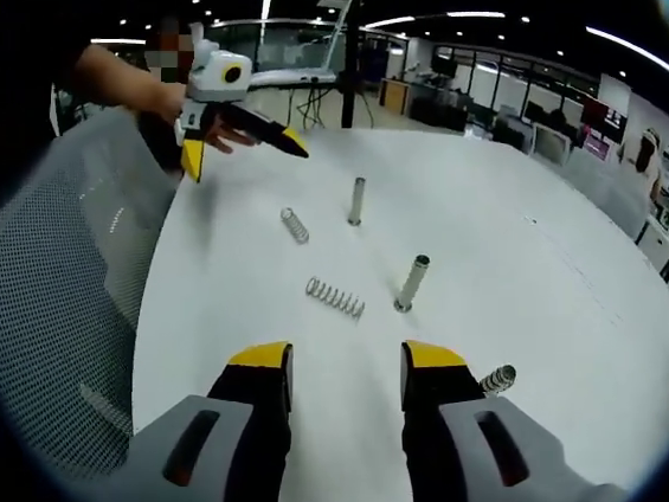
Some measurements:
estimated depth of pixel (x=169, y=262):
224 mm
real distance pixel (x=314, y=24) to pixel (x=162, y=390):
6105 mm
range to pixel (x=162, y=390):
130 mm
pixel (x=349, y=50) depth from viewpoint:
543 mm
